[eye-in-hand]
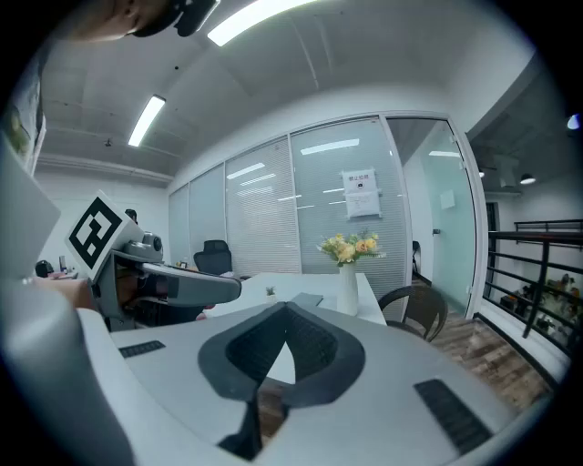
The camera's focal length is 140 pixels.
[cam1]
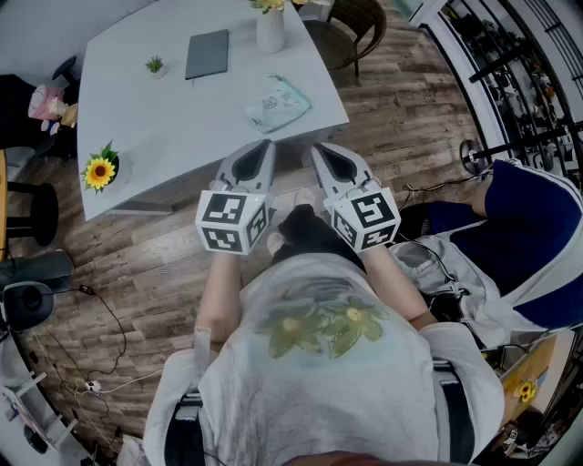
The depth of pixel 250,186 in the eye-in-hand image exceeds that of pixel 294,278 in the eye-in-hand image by 51 centimetres.
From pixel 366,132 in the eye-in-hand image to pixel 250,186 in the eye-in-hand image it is 145 centimetres.
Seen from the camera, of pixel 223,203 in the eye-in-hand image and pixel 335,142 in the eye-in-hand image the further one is pixel 223,203 in the eye-in-hand image.
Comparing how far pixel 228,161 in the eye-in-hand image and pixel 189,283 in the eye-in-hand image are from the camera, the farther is pixel 228,161 in the eye-in-hand image.
